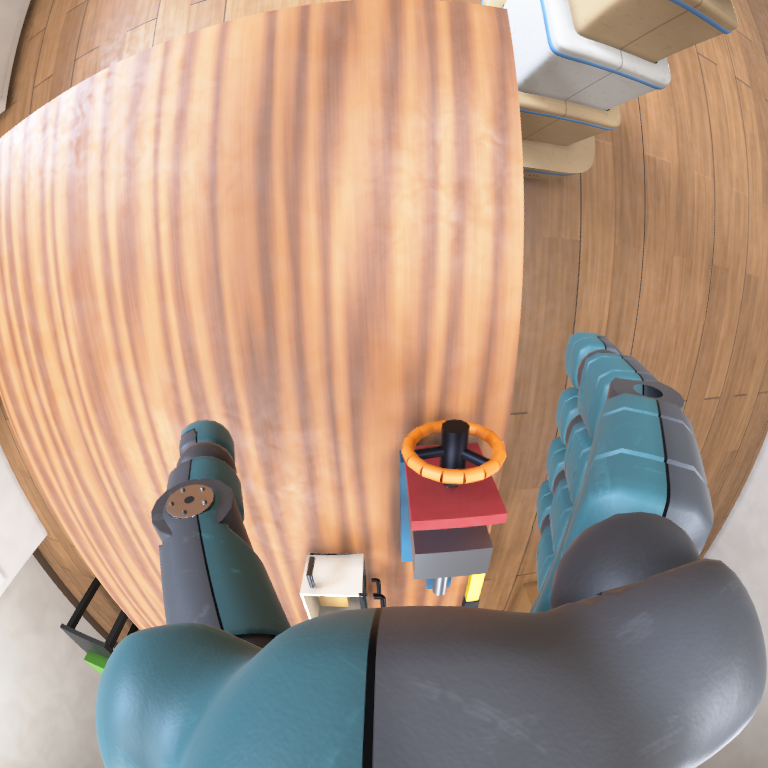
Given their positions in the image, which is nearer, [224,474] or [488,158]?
[224,474]

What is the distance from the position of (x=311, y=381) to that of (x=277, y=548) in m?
0.34

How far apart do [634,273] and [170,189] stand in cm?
151.1

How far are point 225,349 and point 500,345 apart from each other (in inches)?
13.89

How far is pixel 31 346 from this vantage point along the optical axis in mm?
421

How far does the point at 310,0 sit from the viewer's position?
740 millimetres

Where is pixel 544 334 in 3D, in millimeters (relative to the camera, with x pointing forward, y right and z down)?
(1253, 603, -186)

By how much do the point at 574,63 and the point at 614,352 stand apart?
2.108 feet

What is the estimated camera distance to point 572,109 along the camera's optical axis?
0.56 metres

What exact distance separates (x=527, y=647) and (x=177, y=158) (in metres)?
0.51

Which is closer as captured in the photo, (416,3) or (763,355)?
(416,3)

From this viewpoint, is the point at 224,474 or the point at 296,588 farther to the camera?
the point at 296,588

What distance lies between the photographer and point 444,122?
33.1 centimetres

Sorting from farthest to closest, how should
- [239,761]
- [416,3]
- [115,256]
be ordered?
[115,256] → [416,3] → [239,761]

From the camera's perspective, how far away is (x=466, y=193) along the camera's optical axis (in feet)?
1.20

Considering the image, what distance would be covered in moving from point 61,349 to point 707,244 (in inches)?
85.70

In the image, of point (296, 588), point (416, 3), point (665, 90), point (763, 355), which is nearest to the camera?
point (416, 3)

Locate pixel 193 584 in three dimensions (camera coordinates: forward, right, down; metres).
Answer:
(0.075, -0.050, 0.052)

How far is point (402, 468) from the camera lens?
47.2 cm

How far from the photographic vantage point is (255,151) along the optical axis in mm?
340

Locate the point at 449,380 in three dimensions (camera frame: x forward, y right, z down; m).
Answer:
(0.456, 0.084, -0.004)

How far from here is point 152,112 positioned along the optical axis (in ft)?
1.00

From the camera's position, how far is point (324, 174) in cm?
35.5
